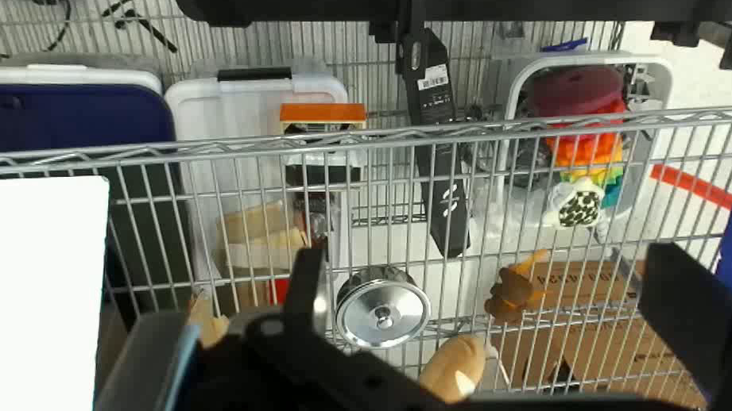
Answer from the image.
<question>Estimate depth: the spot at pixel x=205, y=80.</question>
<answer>~35.7 in</answer>
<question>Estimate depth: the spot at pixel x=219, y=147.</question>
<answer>~21.4 in</answer>
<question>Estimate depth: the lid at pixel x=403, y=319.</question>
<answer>~24.7 in</answer>
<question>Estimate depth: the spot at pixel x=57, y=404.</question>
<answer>~17.3 in</answer>
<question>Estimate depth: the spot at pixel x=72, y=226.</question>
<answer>~19.4 in</answer>
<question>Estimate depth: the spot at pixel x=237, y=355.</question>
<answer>~4.5 in</answer>
